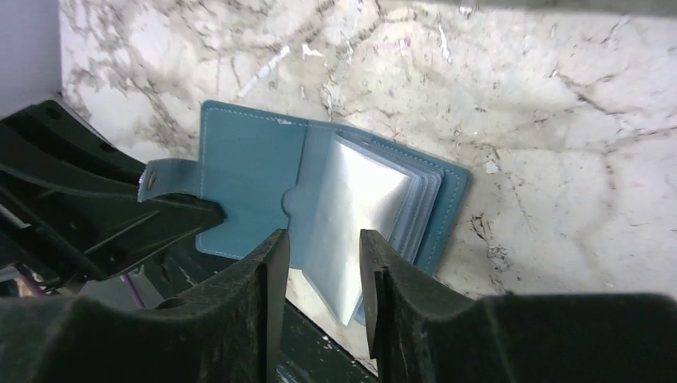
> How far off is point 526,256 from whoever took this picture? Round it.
Looks like 6 inches.
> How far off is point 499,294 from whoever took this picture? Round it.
Looks like 7 inches.
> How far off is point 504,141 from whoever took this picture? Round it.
Looks like 6 inches.
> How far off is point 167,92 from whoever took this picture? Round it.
Looks like 13 inches.
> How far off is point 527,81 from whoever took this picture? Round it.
Looks like 6 inches.
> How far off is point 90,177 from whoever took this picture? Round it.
Looks like 7 inches.
